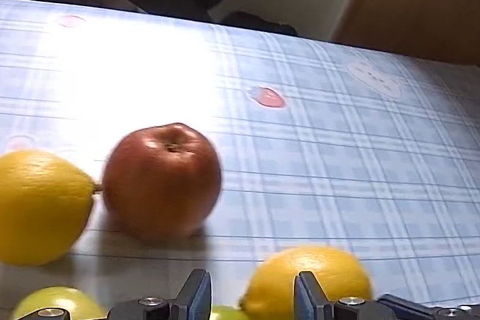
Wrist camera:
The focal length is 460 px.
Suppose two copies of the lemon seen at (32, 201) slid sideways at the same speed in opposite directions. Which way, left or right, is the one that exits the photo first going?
Left
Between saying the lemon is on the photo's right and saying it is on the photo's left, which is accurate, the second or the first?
The second
